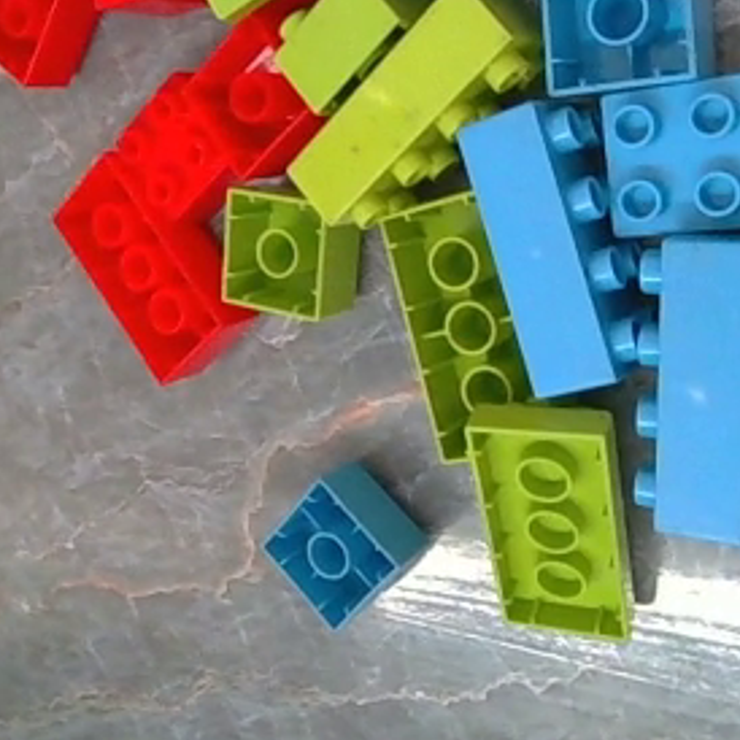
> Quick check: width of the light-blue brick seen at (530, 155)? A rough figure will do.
1 inch
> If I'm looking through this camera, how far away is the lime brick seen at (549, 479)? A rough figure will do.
10 inches
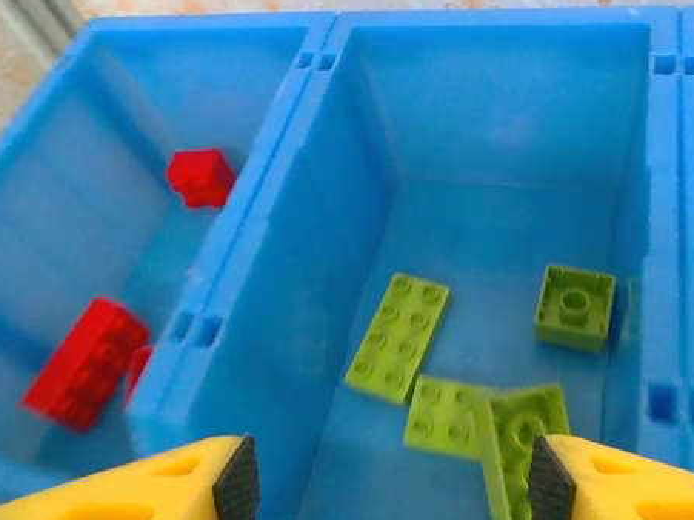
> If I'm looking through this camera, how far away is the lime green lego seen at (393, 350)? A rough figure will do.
12 inches
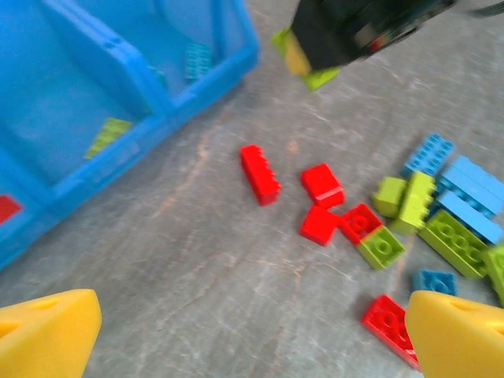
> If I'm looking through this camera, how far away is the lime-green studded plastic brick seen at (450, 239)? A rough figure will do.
12 inches
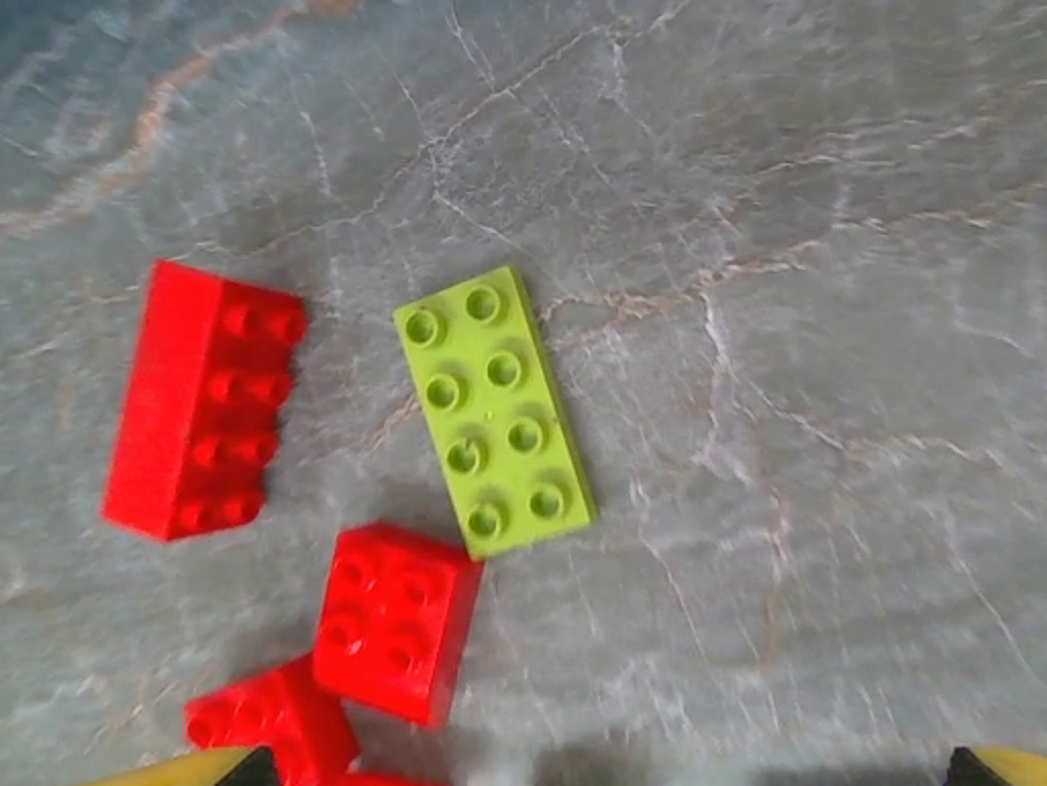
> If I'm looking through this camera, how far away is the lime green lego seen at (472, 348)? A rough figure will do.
7 inches
